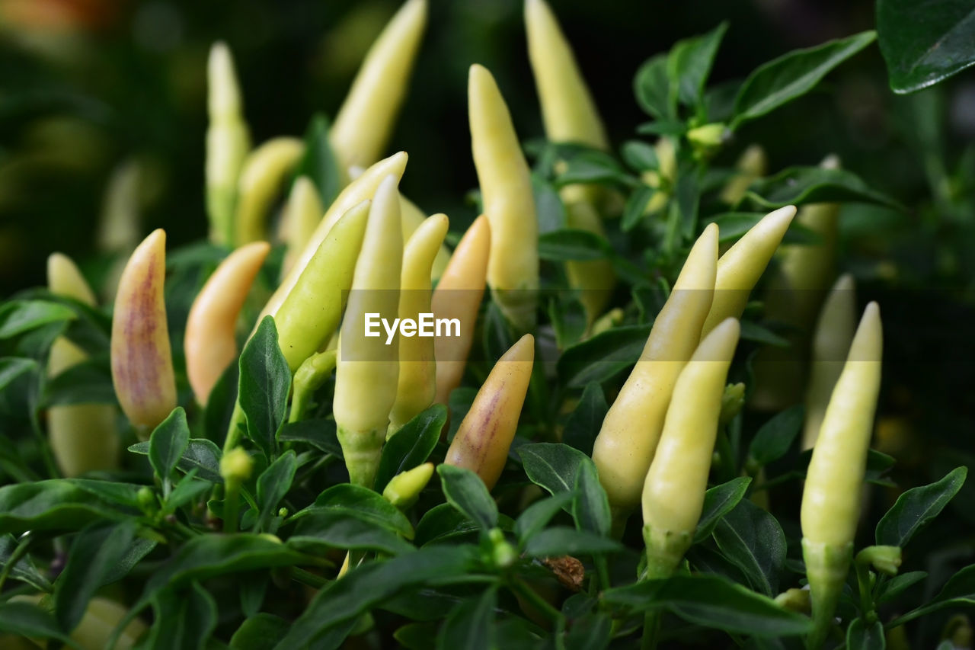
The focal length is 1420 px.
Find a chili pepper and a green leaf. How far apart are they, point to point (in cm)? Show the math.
Chili pepper: at (841, 472), depth: about 22.2 cm
Green leaf: at (711, 605), depth: about 21.1 cm
Gap across the image: about 2.9 cm
Depth gap = 22.2 - 21.1 = 1.1 cm
Straight-line distance = sqrt(gap across the image^2 + depth gap^2) = sqrt(2.9^2 + 1.1^2) = 3.1 cm
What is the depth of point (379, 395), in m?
0.235
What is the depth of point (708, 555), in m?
0.242
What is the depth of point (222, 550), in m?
0.214
